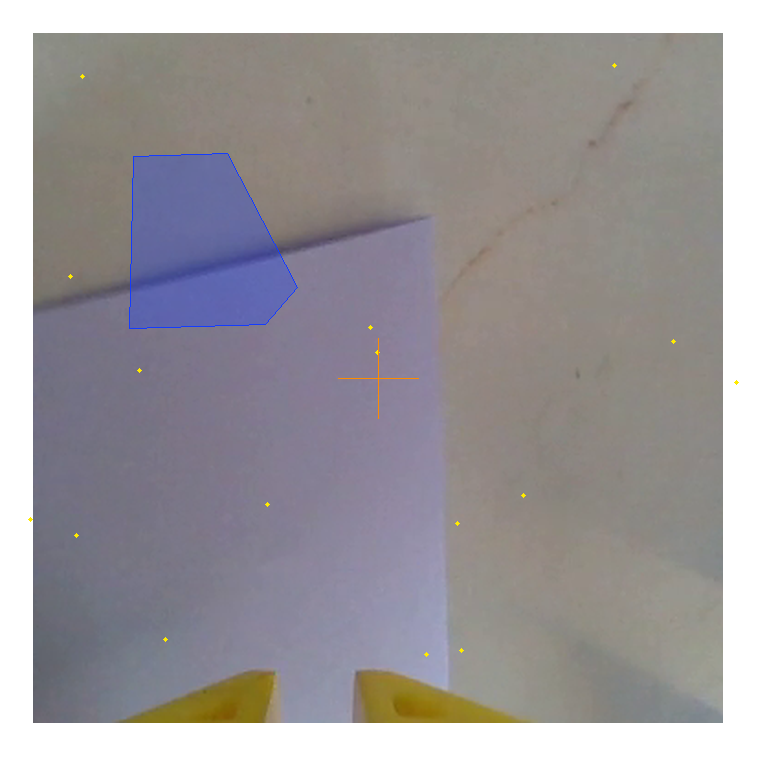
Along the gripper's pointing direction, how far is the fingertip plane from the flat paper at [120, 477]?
1.5 centimeters
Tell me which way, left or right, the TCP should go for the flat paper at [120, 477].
left
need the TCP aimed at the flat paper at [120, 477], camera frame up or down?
up
